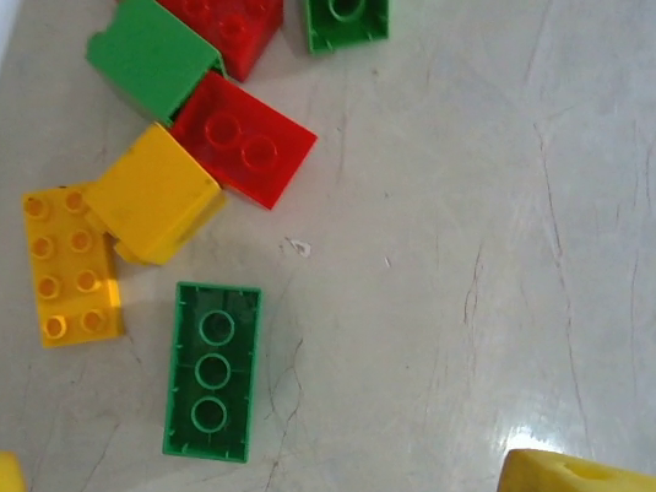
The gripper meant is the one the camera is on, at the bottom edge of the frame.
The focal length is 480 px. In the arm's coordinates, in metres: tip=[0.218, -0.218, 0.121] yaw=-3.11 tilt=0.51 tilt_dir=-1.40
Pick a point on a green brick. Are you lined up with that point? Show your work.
Green brick: pixel (212, 372)
Spot straight below the gripper: (278, 394)
Offset right in the picture: about -0.024 m
Offset up in the picture: about 0.011 m
Picture right, in the arm's axes = (cos(yaw), sin(yaw)) = (cos(-3.11), sin(-3.11)) = (-1.000, -0.032)
Picture up, in the arm's axes = (-sin(yaw), cos(yaw)) = (0.032, -1.000)
Move = offset right * picture right + offset up * picture up = -0.024 * (-1.000, -0.032) + 0.011 * (0.032, -1.000) = (0.024, -0.010) m
New position = tip + move = (0.218, -0.218) + (0.024, -0.010) = (0.242, -0.228) m
Distance to move = sqrt(0.024^2 + (-0.010)^2) = 0.026 m
Lined up (within 0.02 m)? 0.026 >= 0.02, so no
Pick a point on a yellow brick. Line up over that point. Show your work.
Yellow brick: pixel (70, 263)
Spot straight below the gripper: (278, 394)
Offset right in the picture: about -0.082 m
Offset up in the picture: about 0.054 m
Picture right, in the arm's axes = (cos(yaw), sin(yaw)) = (cos(-3.11), sin(-3.11)) = (-1.000, -0.032)
Picture up, in the arm's axes = (-sin(yaw), cos(yaw)) = (0.032, -1.000)
Move = offset right * picture right + offset up * picture up = -0.082 * (-1.000, -0.032) + 0.054 * (0.032, -1.000) = (0.084, -0.051) m
New position = tip + move = (0.218, -0.218) + (0.084, -0.051) = (0.302, -0.269) m
Distance to move = sqrt(0.084^2 + (-0.051)^2) = 0.098 m
Lined up already (within 0.02 m)? 0.098 >= 0.02, so no
